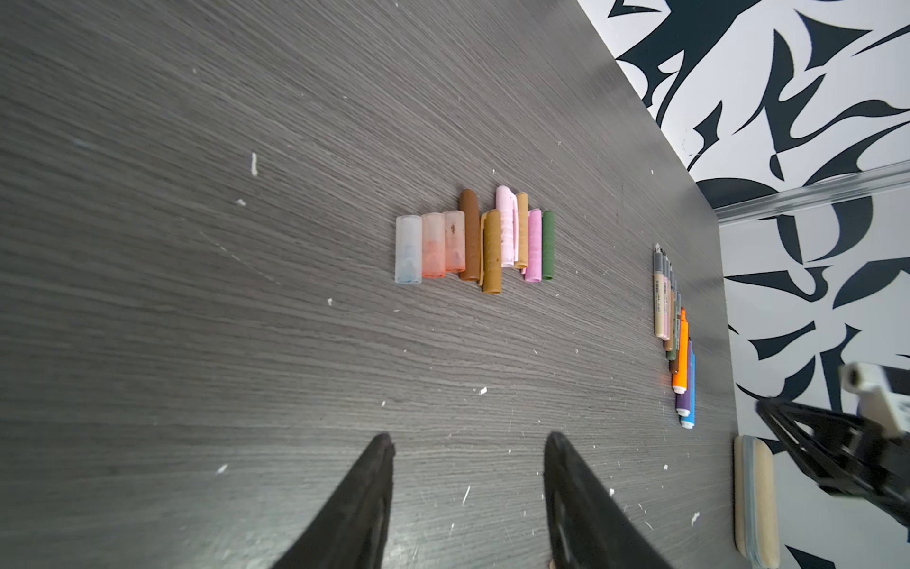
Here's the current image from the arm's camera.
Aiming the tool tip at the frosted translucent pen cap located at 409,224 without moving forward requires 3.1 centimeters left and 2.9 centimeters up.
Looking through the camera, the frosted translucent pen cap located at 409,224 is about 18.3 centimeters away.
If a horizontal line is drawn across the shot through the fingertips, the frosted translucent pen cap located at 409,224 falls above it.
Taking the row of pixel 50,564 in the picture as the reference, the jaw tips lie above it.
